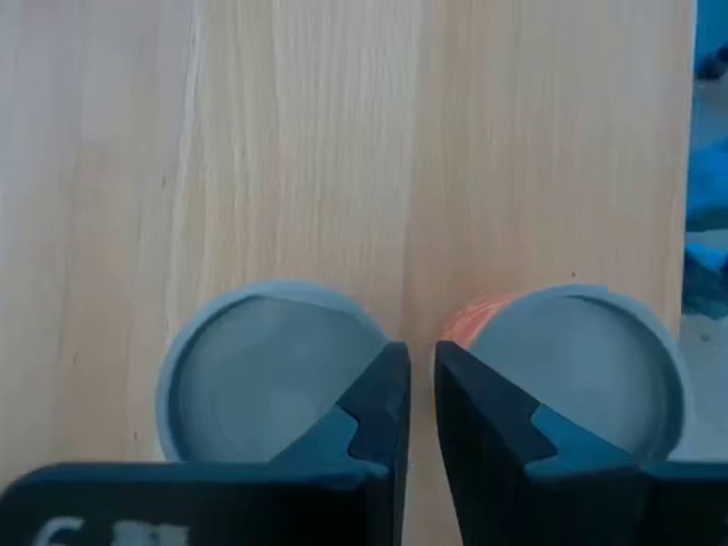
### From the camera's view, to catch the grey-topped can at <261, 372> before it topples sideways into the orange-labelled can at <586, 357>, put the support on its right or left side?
Right

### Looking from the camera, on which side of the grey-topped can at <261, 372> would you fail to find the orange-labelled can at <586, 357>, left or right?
Left

